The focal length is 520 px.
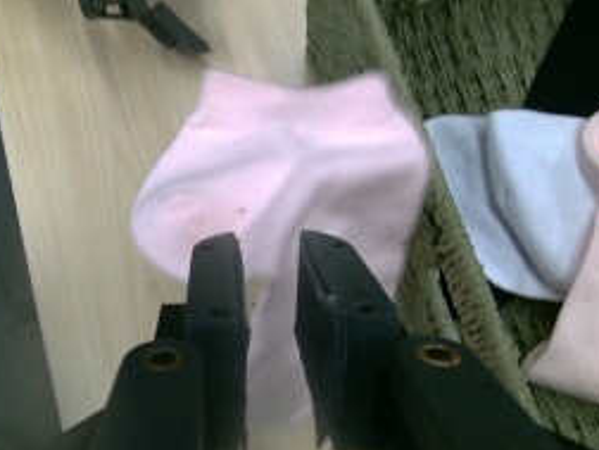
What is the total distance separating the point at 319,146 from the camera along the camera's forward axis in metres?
0.140

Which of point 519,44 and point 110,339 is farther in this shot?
point 519,44

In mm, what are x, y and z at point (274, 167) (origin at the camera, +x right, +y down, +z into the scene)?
(-7, -15, 134)

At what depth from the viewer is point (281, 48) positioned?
1.026ft

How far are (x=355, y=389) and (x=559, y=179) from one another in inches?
8.24

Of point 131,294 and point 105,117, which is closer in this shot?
point 131,294

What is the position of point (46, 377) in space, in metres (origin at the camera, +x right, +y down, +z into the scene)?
(-0.195, 0.117, 0.370)

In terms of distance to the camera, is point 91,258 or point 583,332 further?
point 91,258

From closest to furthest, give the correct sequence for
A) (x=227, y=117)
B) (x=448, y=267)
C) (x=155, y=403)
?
(x=155, y=403), (x=227, y=117), (x=448, y=267)

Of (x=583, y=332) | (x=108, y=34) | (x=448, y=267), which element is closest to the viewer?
(x=448, y=267)

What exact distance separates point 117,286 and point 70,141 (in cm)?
9.7

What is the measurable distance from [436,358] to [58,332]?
0.262 meters

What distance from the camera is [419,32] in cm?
30.5

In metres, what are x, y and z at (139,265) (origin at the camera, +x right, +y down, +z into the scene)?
(-0.092, 0.023, 0.286)

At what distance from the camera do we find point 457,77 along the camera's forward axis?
299 millimetres

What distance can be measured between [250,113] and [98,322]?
0.182 meters

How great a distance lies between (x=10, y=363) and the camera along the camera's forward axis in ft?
1.209

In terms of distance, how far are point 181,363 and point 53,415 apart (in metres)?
0.359

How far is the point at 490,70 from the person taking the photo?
0.301 m

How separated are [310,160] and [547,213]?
0.512 feet

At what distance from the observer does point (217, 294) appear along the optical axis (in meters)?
0.081

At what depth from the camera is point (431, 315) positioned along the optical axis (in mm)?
214

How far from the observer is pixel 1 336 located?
373 mm
